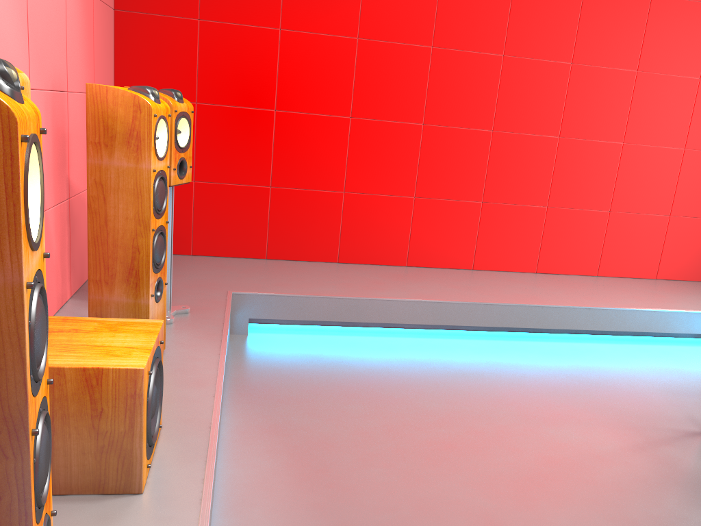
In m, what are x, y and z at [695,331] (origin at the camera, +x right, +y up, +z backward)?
(2.24, -0.45, -3.93)

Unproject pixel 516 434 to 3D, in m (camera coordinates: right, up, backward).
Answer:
(0.72, -0.74, -2.62)

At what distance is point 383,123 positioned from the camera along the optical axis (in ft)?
13.4

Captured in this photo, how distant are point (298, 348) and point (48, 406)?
234 centimetres

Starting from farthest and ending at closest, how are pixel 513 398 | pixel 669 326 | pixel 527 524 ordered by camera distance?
pixel 669 326, pixel 513 398, pixel 527 524

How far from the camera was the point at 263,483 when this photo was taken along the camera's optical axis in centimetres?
211

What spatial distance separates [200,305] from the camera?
123 inches

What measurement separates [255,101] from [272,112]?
0.43 ft

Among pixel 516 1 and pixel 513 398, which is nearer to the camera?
pixel 513 398

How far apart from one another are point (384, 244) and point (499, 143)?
1.07m

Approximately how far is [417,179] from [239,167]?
1.22 metres

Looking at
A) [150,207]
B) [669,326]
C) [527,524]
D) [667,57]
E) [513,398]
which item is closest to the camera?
[527,524]

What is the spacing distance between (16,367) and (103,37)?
3128 mm

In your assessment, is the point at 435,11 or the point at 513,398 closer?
the point at 513,398

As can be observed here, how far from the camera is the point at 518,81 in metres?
4.15

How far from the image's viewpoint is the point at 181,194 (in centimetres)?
399

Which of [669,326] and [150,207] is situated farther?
[669,326]

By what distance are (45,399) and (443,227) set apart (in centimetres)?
358

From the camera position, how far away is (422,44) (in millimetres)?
3990

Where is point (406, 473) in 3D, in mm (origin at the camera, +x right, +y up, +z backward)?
(207, -782, -2254)

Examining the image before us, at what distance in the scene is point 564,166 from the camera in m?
4.36

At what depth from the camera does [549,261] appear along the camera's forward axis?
4.53 meters

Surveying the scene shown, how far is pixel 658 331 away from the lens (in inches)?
153
